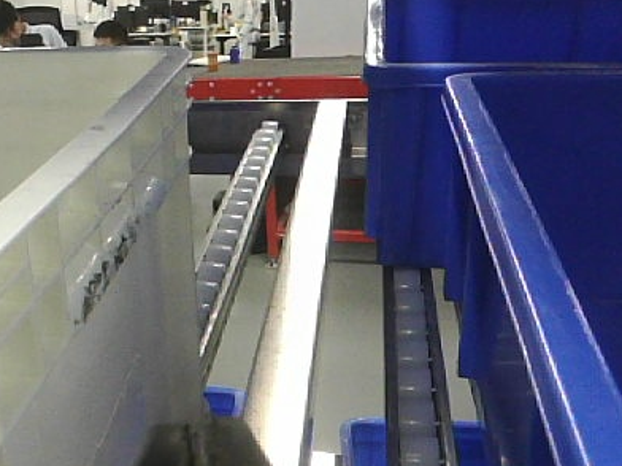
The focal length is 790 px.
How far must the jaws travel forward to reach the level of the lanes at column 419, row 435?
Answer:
About 30 cm.
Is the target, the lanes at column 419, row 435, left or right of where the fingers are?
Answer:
Right.
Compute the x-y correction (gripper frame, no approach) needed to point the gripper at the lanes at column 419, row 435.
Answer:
Right by 14 cm and down by 19 cm.
